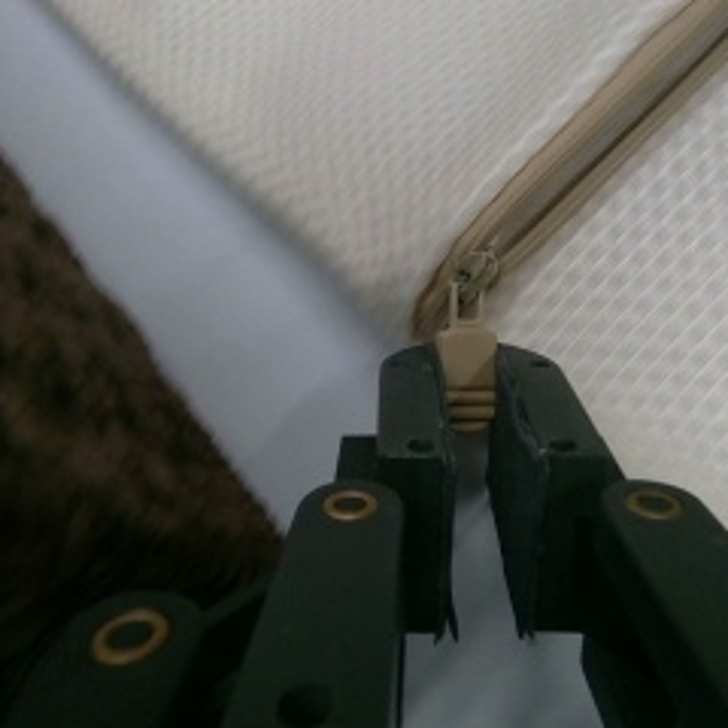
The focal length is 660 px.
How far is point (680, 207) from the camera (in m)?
0.127
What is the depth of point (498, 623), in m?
0.108
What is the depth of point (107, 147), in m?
0.160
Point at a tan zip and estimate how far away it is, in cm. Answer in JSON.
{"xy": [680, 56], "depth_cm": 13.2}
